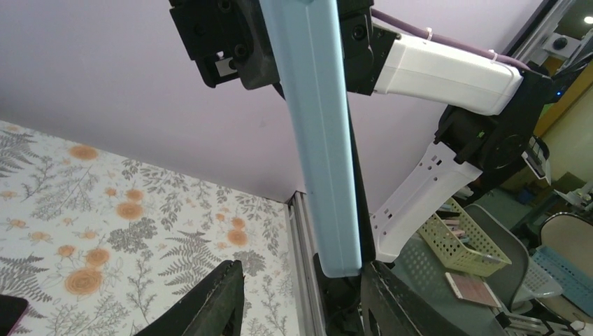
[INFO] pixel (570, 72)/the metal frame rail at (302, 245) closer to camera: pixel (570, 72)
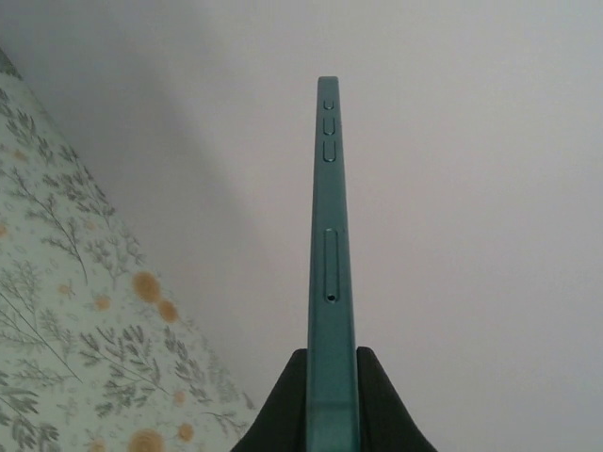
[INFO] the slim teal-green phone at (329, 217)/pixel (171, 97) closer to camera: slim teal-green phone at (329, 217)
